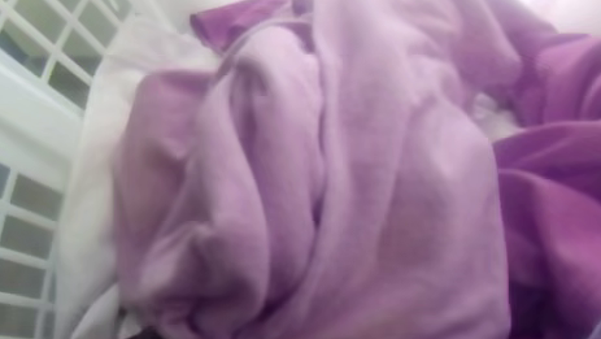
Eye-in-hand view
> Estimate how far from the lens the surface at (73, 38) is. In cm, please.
Estimated at 20.5 cm.
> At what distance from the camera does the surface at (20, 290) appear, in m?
0.175 m.
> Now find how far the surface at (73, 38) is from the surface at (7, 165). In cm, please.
I get 7.7 cm.
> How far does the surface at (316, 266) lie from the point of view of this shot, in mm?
Roughly 103 mm from the viewpoint.
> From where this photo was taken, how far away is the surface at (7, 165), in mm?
Its depth is about 169 mm.
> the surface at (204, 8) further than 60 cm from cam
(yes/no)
No
